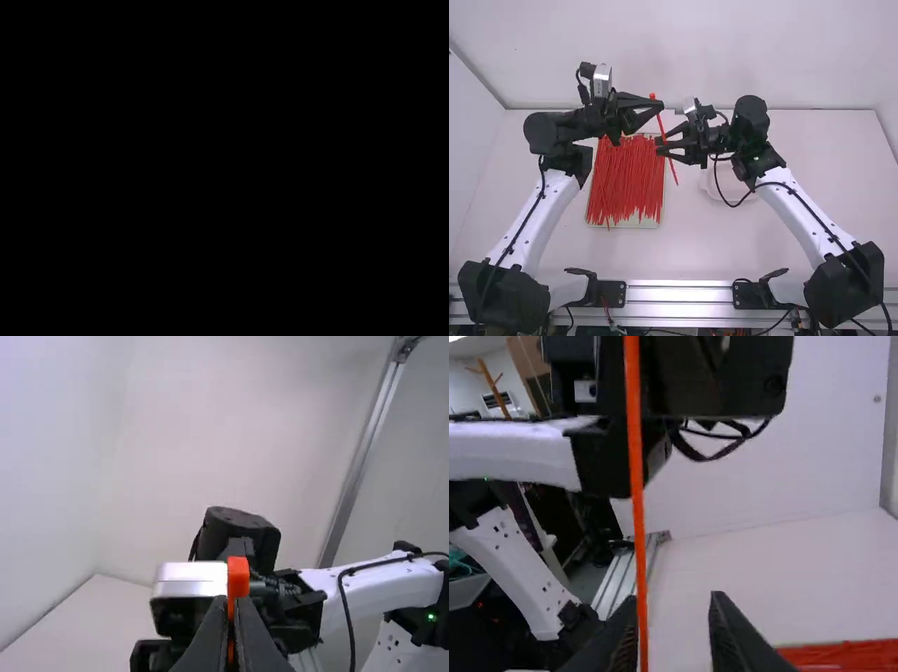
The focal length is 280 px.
What's the straight distance from the surface at (880, 598) over to the surface at (580, 527) in cm? No need to be exact. -> They're about 201 centimetres apart.
If you measured straight from the surface at (519, 401) to the surface at (758, 353) with a ruler, what would you get in cm? No need to be exact. -> It's about 484 centimetres.
Find the depth of the surface at (530, 431). [cm] No need to be exact. -> About 23 centimetres from the camera.
I want to know how far the surface at (585, 455) is from the camera. [cm] No need to be exact. -> Roughly 21 centimetres.
